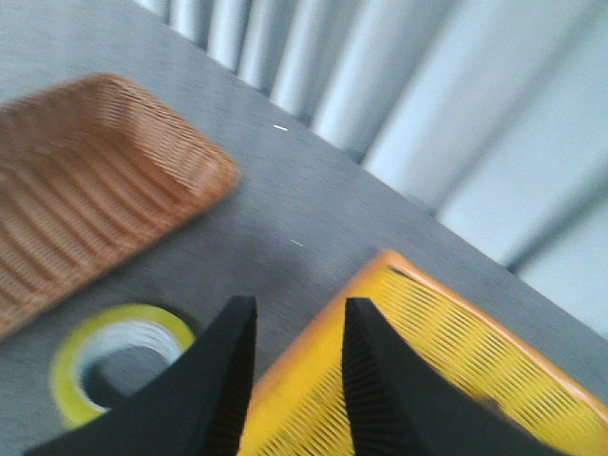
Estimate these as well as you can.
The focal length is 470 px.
How much distance separates the camera from the point at (64, 275)?
1. 9.7 cm
2. 95.7 cm
3. 44.6 cm
4. 20.8 cm
=> 3.
Based on this photo, what's the distance between the point at (435, 97) and the point at (464, 177)?
1. 21.0 cm
2. 11.0 cm
=> 2.
What's the depth to the point at (184, 360)?
1. 4.0 cm
2. 35.8 cm
3. 17.2 cm
4. 8.3 cm
=> 4.
Camera distance of the point at (293, 170)?
1. 64.7 cm
2. 93.0 cm
=> 1.
